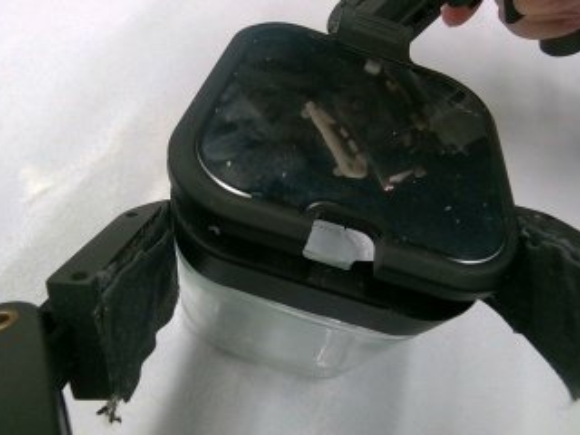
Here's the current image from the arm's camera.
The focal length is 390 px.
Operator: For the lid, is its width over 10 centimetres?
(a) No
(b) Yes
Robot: (a) No
